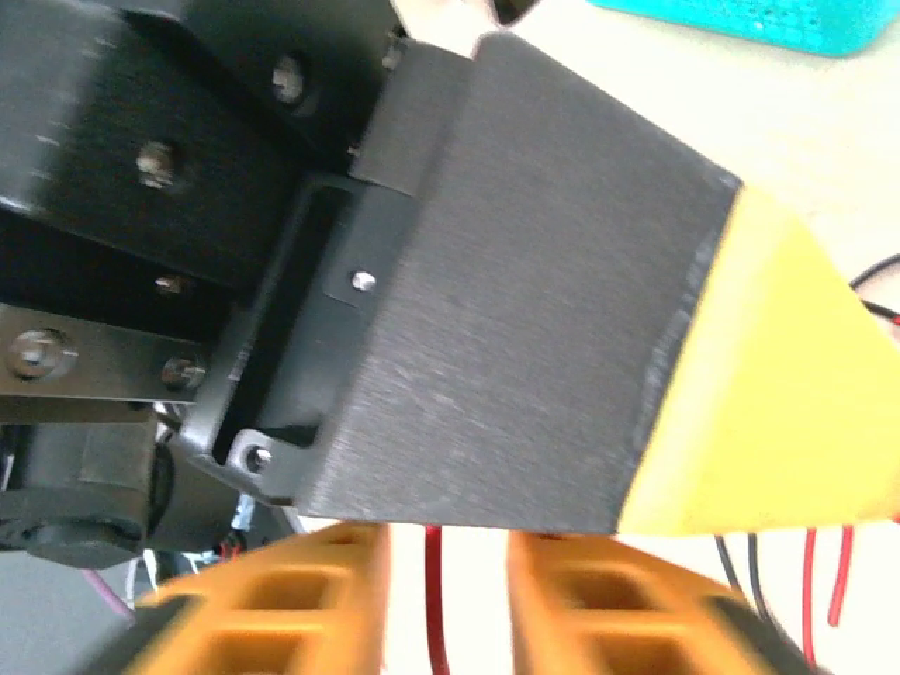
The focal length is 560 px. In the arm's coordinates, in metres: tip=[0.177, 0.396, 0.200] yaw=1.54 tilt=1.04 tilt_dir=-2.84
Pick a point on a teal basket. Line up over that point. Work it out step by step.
Teal basket: at (823, 27)
Going straight down, the gripper lands at: (450, 533)
Gap right in the picture: about 0.124 m
Gap up in the picture: about 0.245 m
Picture right, in the arm's axes = (cos(yaw), sin(yaw)) = (cos(1.54), sin(1.54)) = (0.031, 1.000)
Picture up, in the arm's axes = (-sin(yaw), cos(yaw)) = (-1.000, 0.031)
Move = gap right * picture right + gap up * picture up = 0.124 * (0.031, 1.000) + 0.245 * (-1.000, 0.031) = (-0.241, 0.132) m
Target = tip + move = (0.177, 0.396) + (-0.241, 0.132) = (-0.064, 0.528) m
Distance to move = sqrt((-0.241)^2 + 0.132^2) = 0.275 m
Lined up before the move (within 0.02 m)? 0.275 >= 0.02, so no
